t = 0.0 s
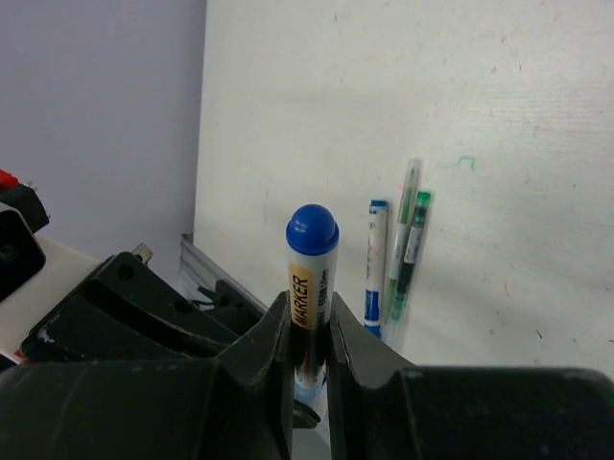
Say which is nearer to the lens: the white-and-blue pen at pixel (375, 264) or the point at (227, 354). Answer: The point at (227, 354).
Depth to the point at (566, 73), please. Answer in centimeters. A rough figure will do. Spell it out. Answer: Twenty-two centimetres.
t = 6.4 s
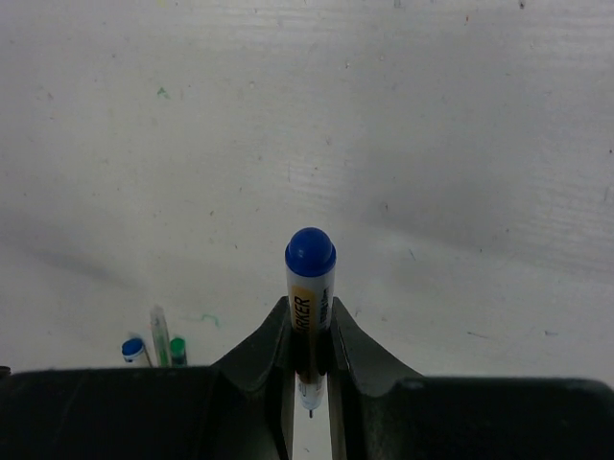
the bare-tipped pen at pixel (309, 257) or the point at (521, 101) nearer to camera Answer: The bare-tipped pen at pixel (309, 257).
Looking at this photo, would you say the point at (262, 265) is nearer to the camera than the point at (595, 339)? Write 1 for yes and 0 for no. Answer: 0
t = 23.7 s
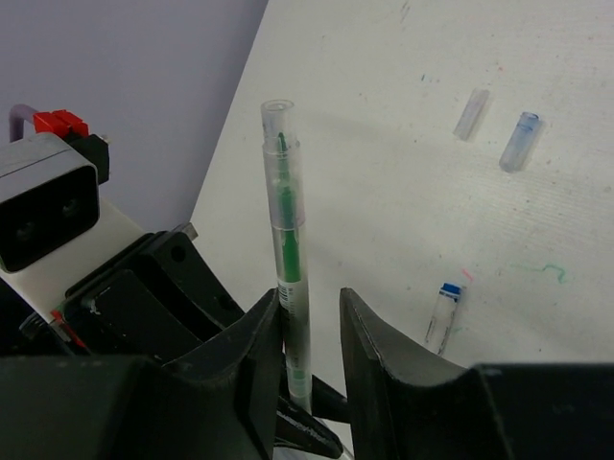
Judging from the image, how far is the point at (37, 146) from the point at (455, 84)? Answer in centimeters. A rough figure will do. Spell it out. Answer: Thirty-two centimetres.
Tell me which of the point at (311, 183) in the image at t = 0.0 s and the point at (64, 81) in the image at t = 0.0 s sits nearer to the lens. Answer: The point at (311, 183) in the image at t = 0.0 s.
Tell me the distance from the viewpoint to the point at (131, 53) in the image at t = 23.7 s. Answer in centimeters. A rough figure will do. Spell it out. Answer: Fifty-five centimetres.
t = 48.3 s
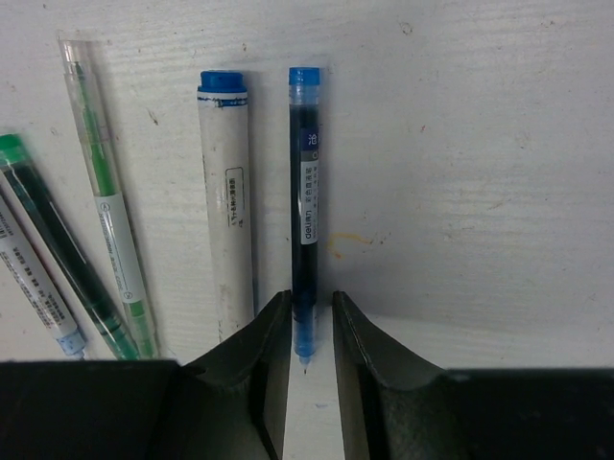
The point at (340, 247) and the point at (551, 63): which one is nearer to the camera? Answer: The point at (551, 63).
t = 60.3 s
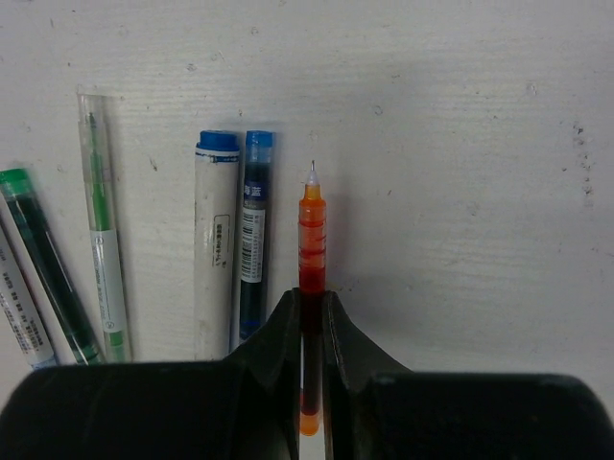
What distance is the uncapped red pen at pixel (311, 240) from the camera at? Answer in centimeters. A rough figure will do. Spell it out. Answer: Thirteen centimetres.
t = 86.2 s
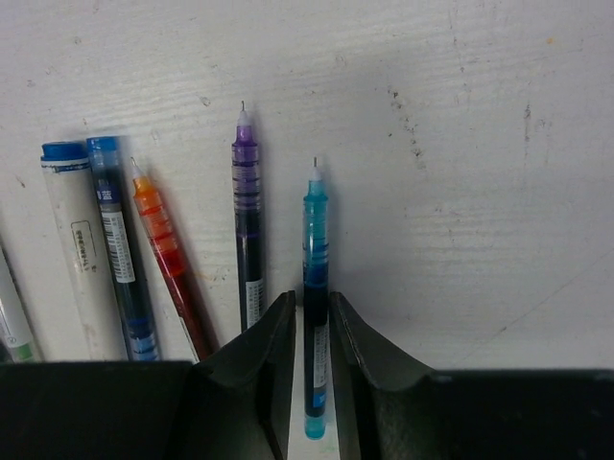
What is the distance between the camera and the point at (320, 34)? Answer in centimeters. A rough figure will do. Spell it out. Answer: Twelve centimetres.
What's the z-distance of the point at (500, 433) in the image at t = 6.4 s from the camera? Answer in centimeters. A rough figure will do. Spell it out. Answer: Three centimetres.
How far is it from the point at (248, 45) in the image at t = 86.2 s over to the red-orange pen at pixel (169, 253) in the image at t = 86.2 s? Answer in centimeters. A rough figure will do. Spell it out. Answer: Eight centimetres.
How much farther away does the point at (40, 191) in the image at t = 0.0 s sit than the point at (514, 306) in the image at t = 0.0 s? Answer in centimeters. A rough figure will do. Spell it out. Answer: Thirty-five centimetres.
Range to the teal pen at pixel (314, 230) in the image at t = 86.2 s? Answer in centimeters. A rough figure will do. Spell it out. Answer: Thirteen centimetres.
